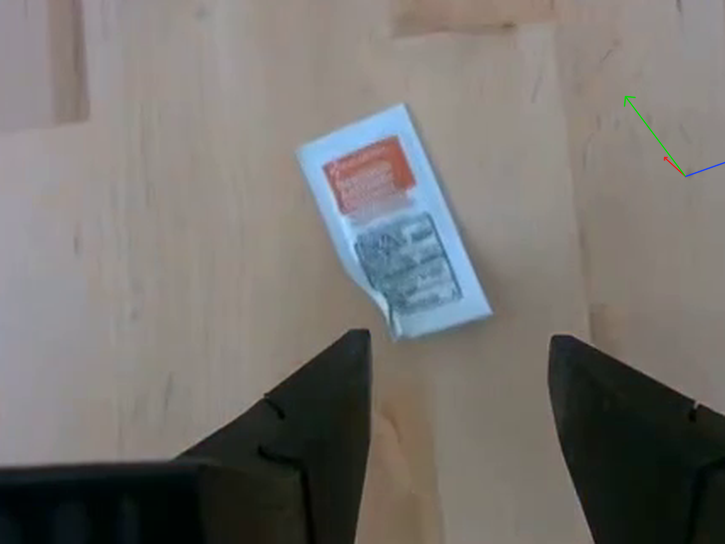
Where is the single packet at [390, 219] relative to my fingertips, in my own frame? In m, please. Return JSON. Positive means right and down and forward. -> {"right_m": -0.017, "down_m": -0.016, "forward_m": 0.045}
